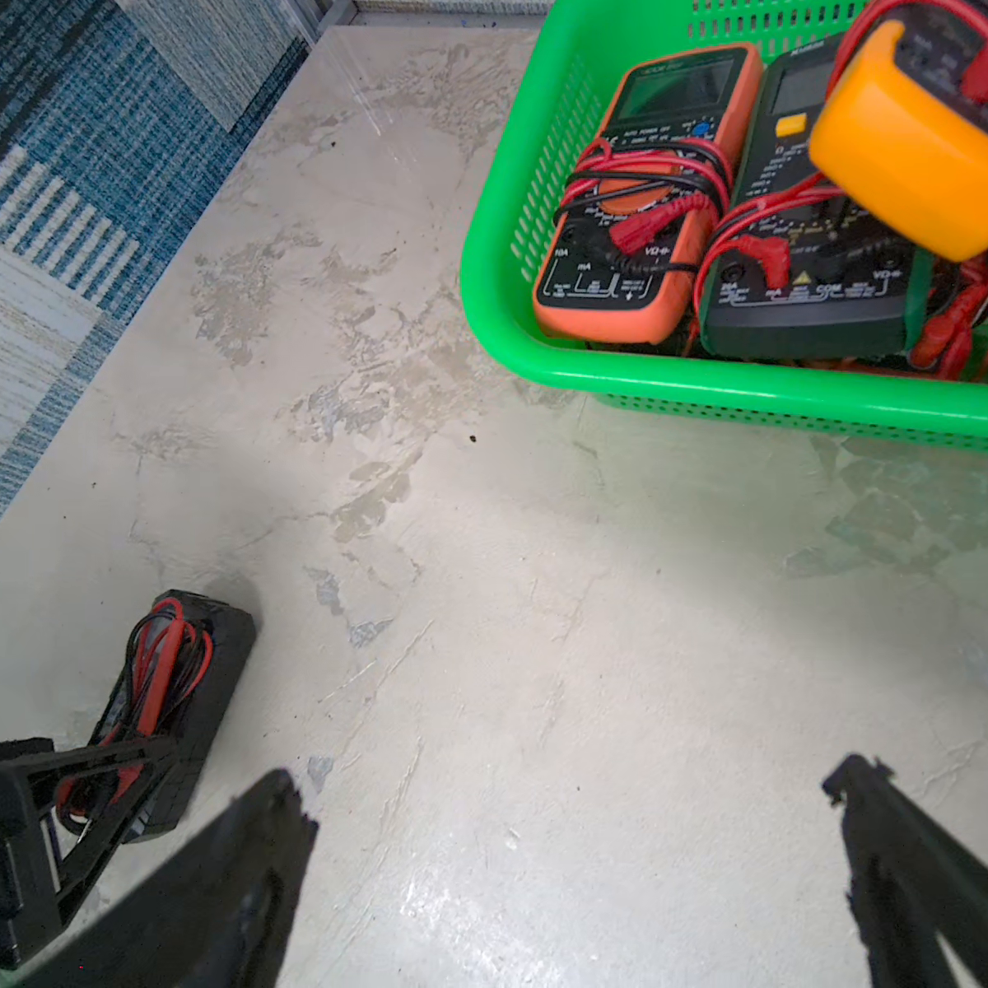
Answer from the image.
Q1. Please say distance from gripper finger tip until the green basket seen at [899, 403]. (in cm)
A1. approx. 16.5 cm

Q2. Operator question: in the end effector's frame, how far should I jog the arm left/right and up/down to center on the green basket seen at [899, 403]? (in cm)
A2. right by 11.1 cm, up by 2.8 cm

